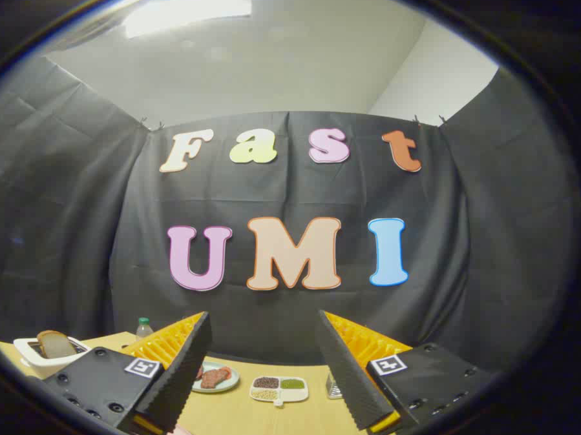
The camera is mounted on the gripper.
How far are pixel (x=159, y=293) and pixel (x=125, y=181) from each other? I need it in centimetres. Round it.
74 centimetres.

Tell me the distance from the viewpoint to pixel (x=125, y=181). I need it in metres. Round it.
0.90 metres.

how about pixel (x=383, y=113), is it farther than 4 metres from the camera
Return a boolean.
False

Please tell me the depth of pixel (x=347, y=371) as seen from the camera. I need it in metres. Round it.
0.07 metres.

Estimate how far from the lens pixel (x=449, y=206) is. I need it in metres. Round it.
0.77 metres.

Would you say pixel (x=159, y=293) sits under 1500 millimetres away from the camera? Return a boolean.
True

